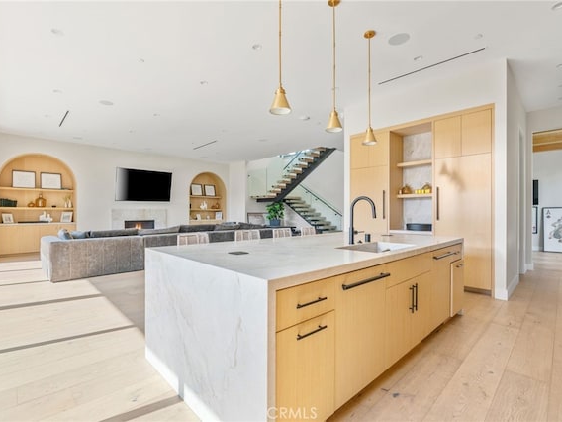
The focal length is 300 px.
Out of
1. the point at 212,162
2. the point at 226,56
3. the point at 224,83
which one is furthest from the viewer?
the point at 212,162

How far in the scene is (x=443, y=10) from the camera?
2945mm

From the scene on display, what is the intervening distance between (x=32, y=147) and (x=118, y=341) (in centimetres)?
772

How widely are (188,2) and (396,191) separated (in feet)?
13.3

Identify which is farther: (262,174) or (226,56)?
(262,174)

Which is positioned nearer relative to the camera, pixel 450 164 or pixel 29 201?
pixel 450 164

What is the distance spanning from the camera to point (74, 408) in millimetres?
1717

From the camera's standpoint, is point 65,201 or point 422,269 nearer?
point 422,269

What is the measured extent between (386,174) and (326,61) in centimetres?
210

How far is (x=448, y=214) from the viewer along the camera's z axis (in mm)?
4459

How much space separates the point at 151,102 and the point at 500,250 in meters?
5.84

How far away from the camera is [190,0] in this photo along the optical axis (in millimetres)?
2767

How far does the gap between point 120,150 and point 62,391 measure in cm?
875

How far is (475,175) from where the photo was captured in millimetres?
4199

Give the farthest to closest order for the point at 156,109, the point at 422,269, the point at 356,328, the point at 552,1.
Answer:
the point at 156,109 → the point at 552,1 → the point at 422,269 → the point at 356,328

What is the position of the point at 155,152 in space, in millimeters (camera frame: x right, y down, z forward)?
(-4021, -1890, 9745)

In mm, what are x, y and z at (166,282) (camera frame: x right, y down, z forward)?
(-728, 456, 1933)

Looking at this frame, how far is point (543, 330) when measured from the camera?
9.50 feet

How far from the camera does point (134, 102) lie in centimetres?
533

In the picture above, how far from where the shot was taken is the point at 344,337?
1586 mm

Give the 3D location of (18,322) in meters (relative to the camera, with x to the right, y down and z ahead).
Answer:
(-2.63, 1.11, 3.03)

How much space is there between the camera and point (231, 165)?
12.1 metres

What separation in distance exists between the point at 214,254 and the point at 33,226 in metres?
8.52
